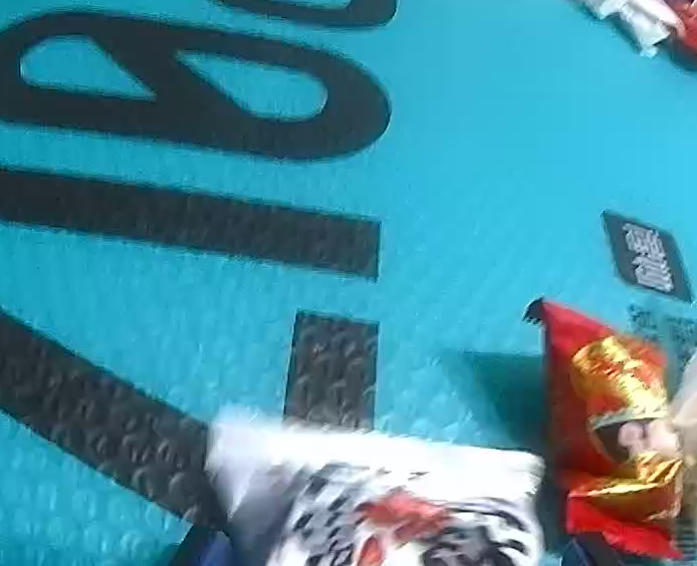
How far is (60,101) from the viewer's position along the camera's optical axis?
0.201 m

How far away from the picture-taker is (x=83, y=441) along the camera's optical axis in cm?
13.2

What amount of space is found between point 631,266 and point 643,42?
21.1 cm

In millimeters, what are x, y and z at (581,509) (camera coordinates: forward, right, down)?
(131, 55, 52)

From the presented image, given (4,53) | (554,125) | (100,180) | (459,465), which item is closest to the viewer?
(459,465)

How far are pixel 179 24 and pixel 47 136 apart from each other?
0.088 metres

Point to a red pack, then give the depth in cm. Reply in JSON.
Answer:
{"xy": [616, 421], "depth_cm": 13.2}

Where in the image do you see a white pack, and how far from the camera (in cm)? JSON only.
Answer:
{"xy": [385, 543], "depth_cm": 9.8}

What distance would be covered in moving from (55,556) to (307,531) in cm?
6.1

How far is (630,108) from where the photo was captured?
0.961 ft

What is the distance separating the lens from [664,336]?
0.645ft

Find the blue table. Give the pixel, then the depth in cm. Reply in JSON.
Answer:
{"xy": [93, 321], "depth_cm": 15.2}

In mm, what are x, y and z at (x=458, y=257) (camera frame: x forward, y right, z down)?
(195, 35, -9)

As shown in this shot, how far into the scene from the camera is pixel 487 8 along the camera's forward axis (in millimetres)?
321

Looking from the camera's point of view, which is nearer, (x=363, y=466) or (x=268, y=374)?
(x=363, y=466)

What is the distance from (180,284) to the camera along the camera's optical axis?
6.51 inches

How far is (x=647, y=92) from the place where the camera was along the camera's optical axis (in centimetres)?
31.1

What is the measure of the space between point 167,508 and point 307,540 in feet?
0.146

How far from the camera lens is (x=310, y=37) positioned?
0.259 m

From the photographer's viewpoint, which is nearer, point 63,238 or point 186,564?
point 186,564
